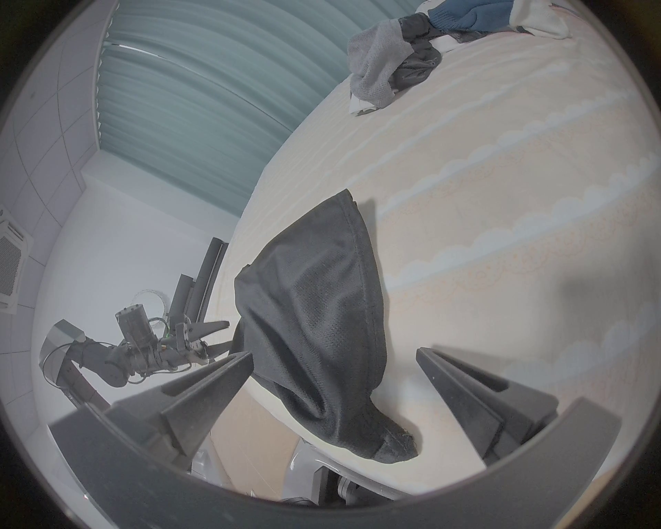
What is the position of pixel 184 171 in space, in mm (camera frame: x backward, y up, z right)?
(-1654, 1153, -1798)

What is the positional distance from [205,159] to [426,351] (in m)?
2.371

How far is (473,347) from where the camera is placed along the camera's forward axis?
7.5cm

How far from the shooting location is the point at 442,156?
0.131m

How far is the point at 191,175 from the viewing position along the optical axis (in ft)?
5.639

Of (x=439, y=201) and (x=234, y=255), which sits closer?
(x=439, y=201)

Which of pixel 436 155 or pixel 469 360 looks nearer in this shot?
pixel 469 360

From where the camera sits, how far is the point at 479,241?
0.092 m

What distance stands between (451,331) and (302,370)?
4.64 inches

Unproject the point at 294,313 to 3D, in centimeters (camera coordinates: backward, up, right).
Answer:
(-16.2, -4.5, -3.4)

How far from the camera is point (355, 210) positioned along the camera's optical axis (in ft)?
0.556

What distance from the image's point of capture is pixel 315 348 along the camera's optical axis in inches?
5.05

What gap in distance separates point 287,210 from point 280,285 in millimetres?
243

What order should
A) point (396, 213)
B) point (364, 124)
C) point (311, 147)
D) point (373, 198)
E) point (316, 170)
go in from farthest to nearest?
point (311, 147)
point (316, 170)
point (364, 124)
point (373, 198)
point (396, 213)

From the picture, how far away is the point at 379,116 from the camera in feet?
0.802

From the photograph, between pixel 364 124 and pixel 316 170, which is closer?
pixel 364 124

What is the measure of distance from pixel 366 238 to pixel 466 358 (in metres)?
0.116

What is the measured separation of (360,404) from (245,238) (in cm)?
69.3

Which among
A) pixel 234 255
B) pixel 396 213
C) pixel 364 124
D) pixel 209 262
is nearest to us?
pixel 396 213

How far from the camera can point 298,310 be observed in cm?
15.5

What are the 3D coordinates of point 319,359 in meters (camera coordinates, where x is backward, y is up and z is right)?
(-0.122, -0.069, -0.008)

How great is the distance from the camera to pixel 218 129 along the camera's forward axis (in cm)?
124.6

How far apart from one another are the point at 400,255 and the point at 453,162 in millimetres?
96
